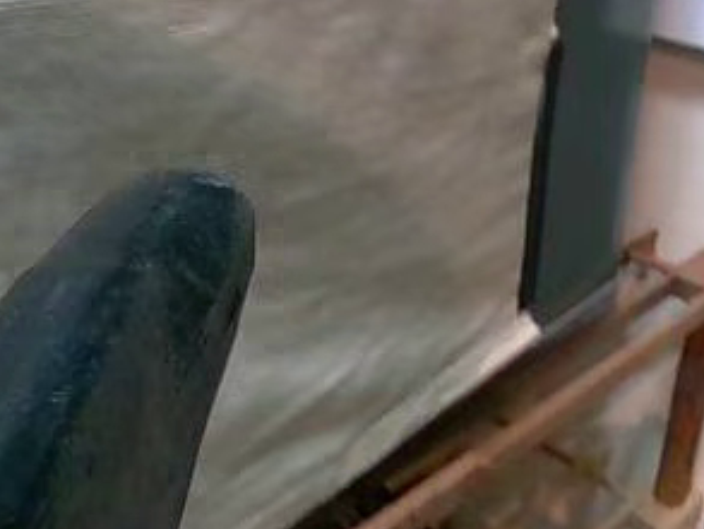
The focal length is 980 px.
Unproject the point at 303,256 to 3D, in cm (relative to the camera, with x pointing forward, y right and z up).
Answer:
(31.1, -1.4, 0.3)

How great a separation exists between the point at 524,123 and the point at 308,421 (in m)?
0.14

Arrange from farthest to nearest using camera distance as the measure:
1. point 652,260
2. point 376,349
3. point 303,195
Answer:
1. point 652,260
2. point 376,349
3. point 303,195

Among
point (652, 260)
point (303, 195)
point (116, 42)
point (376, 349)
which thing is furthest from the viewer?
point (652, 260)

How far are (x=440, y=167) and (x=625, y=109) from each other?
14.8cm

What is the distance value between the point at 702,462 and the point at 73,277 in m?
0.64

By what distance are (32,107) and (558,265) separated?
0.898 ft

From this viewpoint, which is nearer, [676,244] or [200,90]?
[200,90]

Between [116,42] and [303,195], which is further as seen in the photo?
[303,195]

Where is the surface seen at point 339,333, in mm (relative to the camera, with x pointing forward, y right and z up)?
(336, -3, -22)

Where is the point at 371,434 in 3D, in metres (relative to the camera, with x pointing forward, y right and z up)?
(0.365, 0.008, -0.061)

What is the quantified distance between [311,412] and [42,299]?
0.27 metres

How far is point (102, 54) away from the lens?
0.774 feet

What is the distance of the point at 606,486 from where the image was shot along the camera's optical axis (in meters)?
0.66

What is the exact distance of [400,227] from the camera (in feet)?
1.12

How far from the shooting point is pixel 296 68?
27.7 cm

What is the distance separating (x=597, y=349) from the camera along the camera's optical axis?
51.3 centimetres

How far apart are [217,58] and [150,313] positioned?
19.0 centimetres

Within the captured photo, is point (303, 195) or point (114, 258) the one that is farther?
point (303, 195)

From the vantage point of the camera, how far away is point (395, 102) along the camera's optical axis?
1.025ft

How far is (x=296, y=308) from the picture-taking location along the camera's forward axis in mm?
317

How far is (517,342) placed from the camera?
0.42m

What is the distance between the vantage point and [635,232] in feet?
2.05
